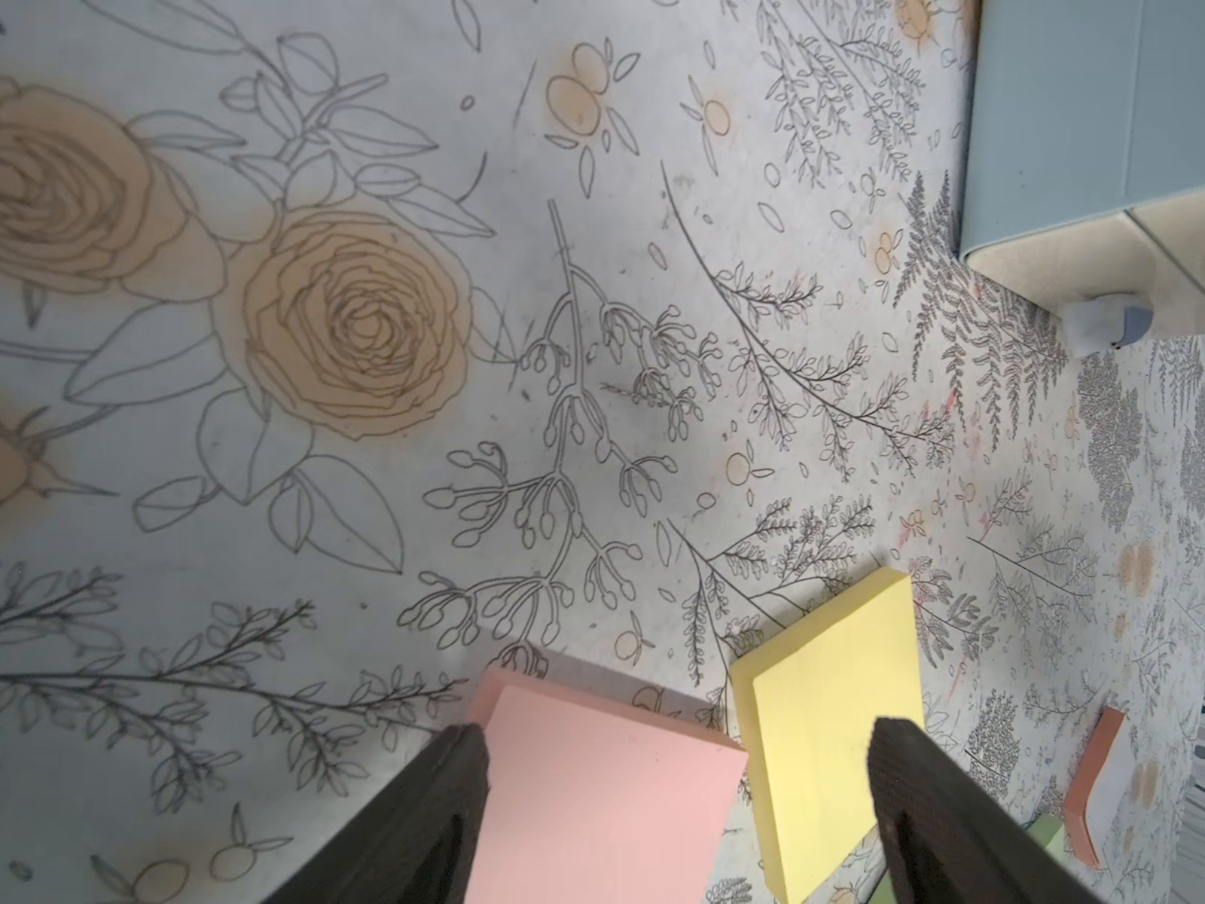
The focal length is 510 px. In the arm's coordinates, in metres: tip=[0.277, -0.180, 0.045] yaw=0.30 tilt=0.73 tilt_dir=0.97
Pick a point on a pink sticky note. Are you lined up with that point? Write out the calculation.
Pink sticky note: pixel (613, 783)
Spot straight below the gripper: (586, 670)
Error right in the image ≈ 0.005 m
Error up in the image ≈ -0.026 m
Image right, in the arm's axes = (cos(yaw), sin(yaw)) = (cos(0.30), sin(0.30)) = (0.955, 0.296)
Image up, in the arm's axes = (-sin(yaw), cos(yaw)) = (-0.296, 0.955)
Move = error right * image right + error up * image up = 0.005 * (0.955, 0.296) + (-0.026) * (-0.296, 0.955) = (0.012, -0.023) m
Goal = tip + move = (0.277, -0.180) + (0.012, -0.023) = (0.289, -0.203) m
Distance to move = sqrt(0.012^2 + (-0.023)^2) = 0.026 m
Lined up (within 0.02 m)? 0.026 >= 0.02, so no
